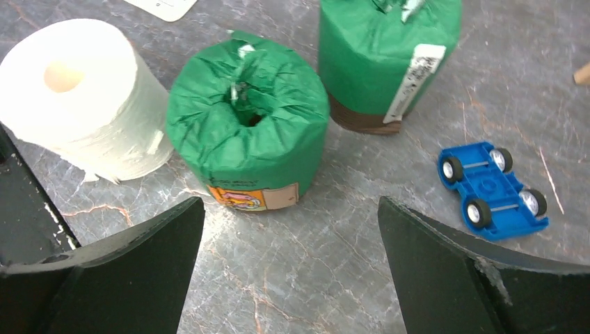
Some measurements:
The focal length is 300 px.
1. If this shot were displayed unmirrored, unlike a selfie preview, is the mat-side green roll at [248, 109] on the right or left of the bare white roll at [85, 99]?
Right
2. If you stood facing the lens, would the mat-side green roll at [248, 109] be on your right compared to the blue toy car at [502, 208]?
Yes
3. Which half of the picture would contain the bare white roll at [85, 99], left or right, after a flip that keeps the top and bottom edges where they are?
Right
